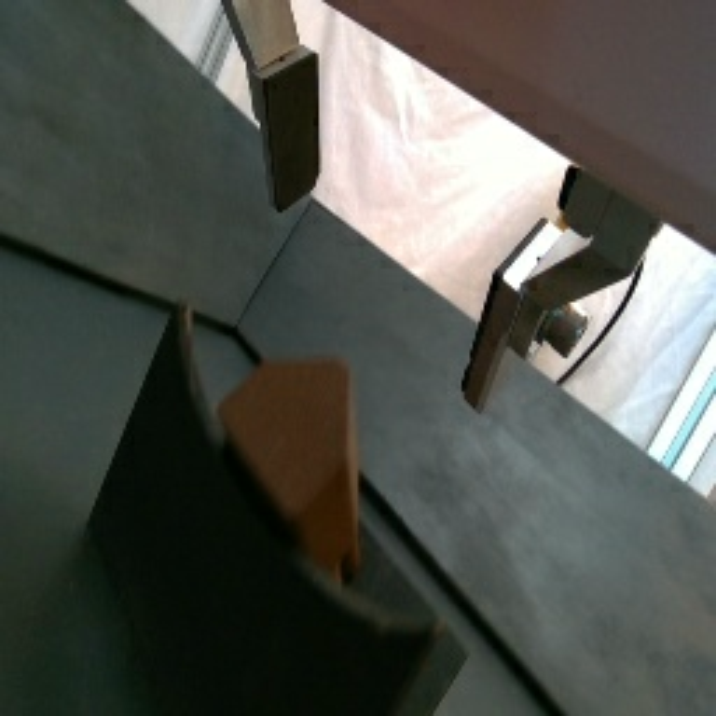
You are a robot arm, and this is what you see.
(1) Between the spot at (46, 521) and the spot at (110, 219), which is at greater depth?
Solution: spot at (110, 219)
(2) In this picture, how far from the camera is the spot at (398, 359), in centimeters?
Solution: 43.6
(3) Guess how far the spot at (471, 281) is from the lens. Report lengths in centimeters.
Solution: 58.9
(4) Estimate the distance from the camera to the spot at (527, 692). Report lengths in centimeters.
Solution: 28.0
(5) Could you check which is nearer to the camera, the spot at (43, 281) or the spot at (281, 675)?
Solution: spot at (281, 675)
